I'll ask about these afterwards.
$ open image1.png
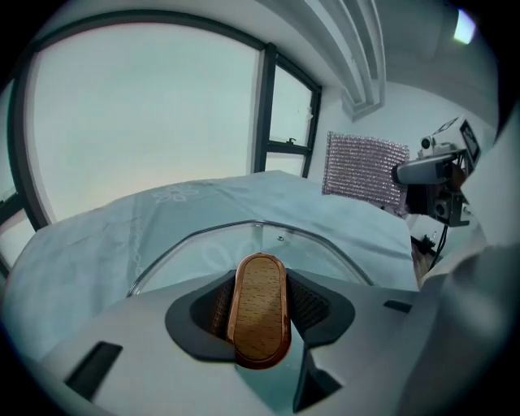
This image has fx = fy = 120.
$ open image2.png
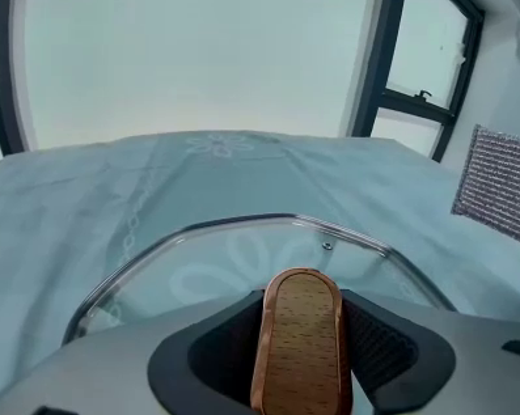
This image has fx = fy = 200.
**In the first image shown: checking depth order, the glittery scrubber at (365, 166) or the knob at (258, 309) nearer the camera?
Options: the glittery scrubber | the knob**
the knob

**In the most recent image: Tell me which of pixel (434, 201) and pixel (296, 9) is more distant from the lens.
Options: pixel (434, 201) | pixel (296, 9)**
pixel (296, 9)

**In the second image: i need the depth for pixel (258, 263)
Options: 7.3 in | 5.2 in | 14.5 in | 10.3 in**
7.3 in

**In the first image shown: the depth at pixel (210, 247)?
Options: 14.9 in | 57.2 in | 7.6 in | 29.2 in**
7.6 in

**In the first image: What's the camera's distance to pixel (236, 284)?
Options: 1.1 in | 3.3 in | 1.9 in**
3.3 in

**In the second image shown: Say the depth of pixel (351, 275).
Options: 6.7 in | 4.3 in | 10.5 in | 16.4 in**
6.7 in

